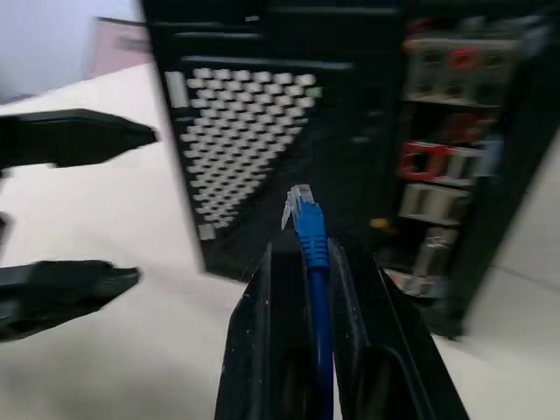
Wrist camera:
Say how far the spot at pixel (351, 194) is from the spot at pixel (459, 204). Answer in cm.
5.3 cm
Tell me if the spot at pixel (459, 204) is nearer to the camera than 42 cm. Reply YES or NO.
YES
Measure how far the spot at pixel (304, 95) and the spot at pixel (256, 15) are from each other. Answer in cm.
4.0 cm
